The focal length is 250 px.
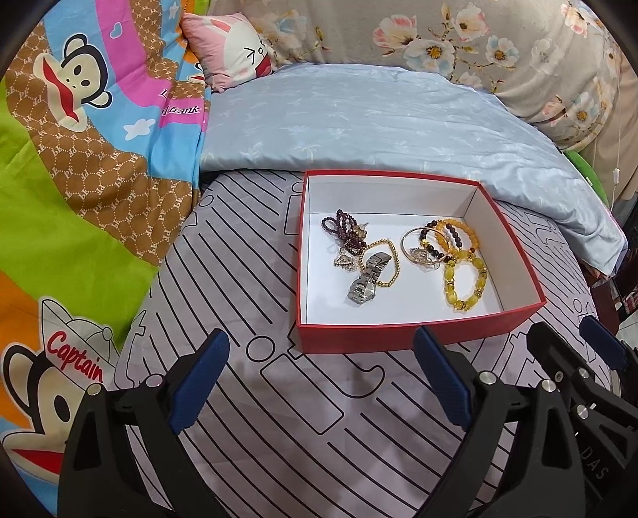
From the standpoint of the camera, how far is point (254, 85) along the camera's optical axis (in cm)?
62.9

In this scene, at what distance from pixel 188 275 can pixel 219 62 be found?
0.74 meters

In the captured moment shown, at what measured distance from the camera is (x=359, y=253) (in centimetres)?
26.7

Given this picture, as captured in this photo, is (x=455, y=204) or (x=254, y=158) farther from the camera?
(x=254, y=158)

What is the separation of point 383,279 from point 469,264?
117 millimetres

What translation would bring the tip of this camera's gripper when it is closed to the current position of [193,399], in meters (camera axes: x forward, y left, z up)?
(-0.064, 0.044, -0.014)

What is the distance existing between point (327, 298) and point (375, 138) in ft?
0.97

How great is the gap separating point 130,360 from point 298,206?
27.8cm

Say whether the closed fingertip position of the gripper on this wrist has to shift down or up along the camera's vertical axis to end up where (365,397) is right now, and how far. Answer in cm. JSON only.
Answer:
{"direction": "down", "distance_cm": 8.0}

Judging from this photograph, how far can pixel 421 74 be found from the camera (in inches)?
28.93

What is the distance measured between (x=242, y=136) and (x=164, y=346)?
354mm

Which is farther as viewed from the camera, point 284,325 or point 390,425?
point 284,325

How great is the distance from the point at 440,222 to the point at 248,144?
31.7 centimetres

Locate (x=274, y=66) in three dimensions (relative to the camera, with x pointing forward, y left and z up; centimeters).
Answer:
(79.8, 19.3, 82.5)

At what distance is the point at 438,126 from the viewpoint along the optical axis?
0.45 meters

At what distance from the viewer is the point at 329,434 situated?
160 mm

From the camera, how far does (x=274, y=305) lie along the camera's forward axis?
233 mm

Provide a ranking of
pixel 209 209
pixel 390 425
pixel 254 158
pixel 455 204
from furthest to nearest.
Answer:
pixel 254 158
pixel 209 209
pixel 455 204
pixel 390 425

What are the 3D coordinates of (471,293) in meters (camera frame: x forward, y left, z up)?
(0.235, -0.171, -0.038)

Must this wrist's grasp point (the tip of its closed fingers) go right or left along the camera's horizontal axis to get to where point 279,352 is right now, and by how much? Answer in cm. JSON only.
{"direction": "left", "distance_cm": 3.5}

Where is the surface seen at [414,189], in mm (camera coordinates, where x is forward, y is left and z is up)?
(279, -117, 86)

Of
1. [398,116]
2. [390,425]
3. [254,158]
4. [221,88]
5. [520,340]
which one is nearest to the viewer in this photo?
[390,425]

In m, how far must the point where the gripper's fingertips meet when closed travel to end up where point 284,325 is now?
0.10

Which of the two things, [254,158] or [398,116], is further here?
[398,116]

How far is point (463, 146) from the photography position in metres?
0.39

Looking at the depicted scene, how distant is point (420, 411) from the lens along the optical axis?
0.17 metres

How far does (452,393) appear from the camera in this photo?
6.5cm
